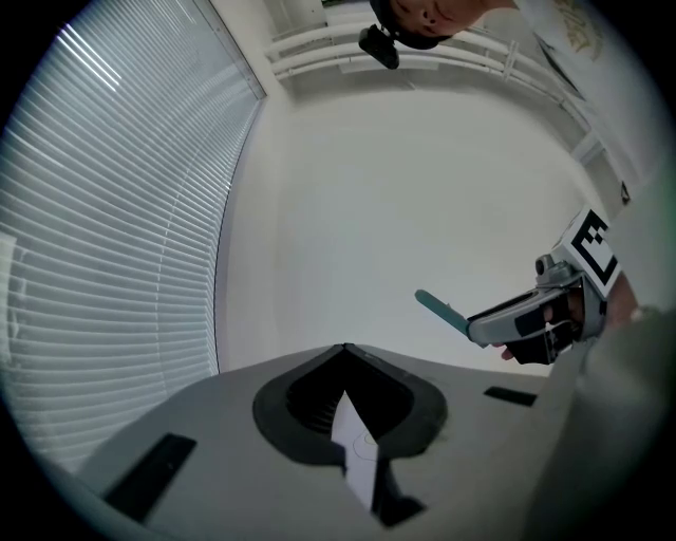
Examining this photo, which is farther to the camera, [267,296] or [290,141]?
[290,141]

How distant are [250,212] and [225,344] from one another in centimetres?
48.7

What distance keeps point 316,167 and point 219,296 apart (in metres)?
0.772

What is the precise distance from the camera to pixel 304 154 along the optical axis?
821mm

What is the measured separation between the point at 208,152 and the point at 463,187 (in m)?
1.048

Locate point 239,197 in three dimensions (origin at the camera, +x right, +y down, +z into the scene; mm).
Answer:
(-376, -274, 514)

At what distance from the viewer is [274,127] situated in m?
0.774

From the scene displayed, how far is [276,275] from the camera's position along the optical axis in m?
0.685

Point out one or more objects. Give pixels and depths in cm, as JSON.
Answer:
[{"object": "knife", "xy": [443, 310], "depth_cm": 15.6}]

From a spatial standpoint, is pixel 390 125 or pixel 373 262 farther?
pixel 390 125

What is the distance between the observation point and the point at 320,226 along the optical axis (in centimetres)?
68.8

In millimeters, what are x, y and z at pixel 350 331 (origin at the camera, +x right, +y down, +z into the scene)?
(42, 231, 572)

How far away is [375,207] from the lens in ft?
2.148

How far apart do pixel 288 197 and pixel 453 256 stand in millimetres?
811

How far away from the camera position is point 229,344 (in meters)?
0.395

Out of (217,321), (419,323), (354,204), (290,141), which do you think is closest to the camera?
(217,321)

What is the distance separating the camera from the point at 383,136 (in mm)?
739

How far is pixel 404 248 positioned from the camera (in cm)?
59.4
